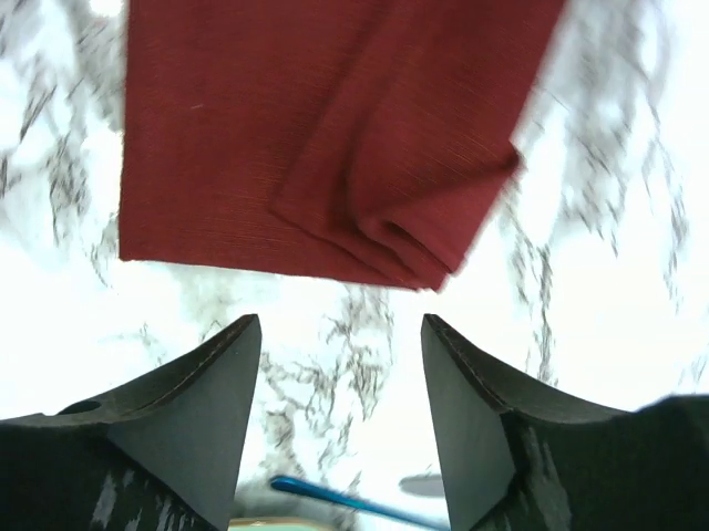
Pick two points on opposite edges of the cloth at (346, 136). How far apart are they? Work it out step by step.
Actual size: about 17.4 cm
Endpoints: (125, 126), (511, 145)
Size in pixels = sqrt((511 - 125)^2 + (145 - 126)^2) = 386 px
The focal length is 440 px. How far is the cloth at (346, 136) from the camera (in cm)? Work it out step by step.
Depth = focal length * actual size / size in pixels = 440 * 17.4 / 386 = 19.8 cm
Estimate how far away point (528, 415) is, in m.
0.065
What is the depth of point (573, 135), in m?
0.227
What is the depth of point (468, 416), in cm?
8.8
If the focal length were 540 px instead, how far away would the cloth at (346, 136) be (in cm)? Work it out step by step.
Depth = focal length * actual size / size in pixels = 540 * 17.4 / 386 = 24.3 cm
